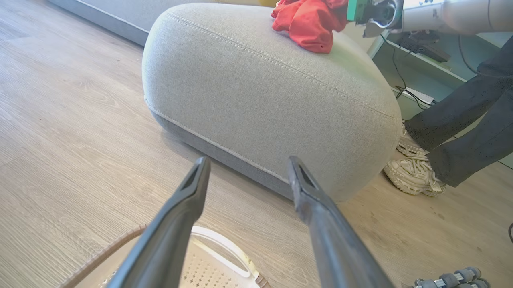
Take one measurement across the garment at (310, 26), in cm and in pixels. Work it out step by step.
True size ≈ 14.0 cm
Endpoints: (272, 26), (344, 26)
Apparent size = 344 - 272 = 72 px
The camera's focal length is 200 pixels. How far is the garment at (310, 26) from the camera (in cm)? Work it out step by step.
Distance = focal length · true size / apparent size = 200 · 14.0 / 72 = 38.9 cm
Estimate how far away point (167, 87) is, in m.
0.433
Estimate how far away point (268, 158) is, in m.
0.433
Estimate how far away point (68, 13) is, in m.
0.980
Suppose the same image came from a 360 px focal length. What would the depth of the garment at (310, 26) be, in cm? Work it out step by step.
Distance = focal length · true size / apparent size = 360 · 14.0 / 72 = 70.0 cm
